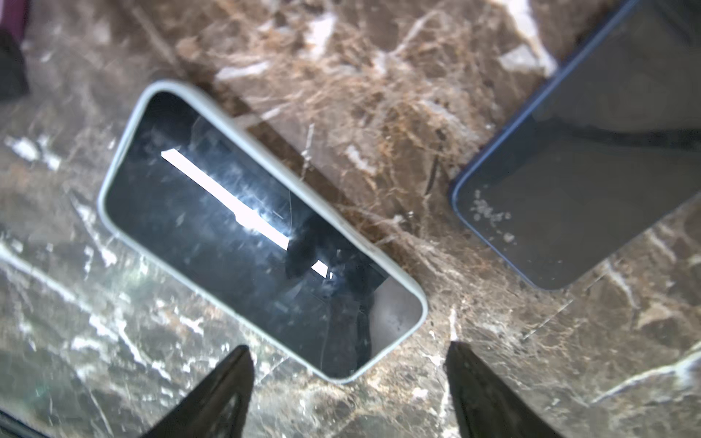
Query: Could you estimate how far point (480,206) is from the camera?
Result: 102 millimeters
Query: Could you estimate how far point (532,119) is from the camera?
Result: 90 millimeters
Query: Could you estimate how far point (351,269) is from the camera?
Result: 118 millimeters
Query: Could you estimate how far point (183,107) is from the camera?
Result: 94 millimeters
Query: Could you estimate how far point (463,74) is from the camera?
Result: 93 millimeters
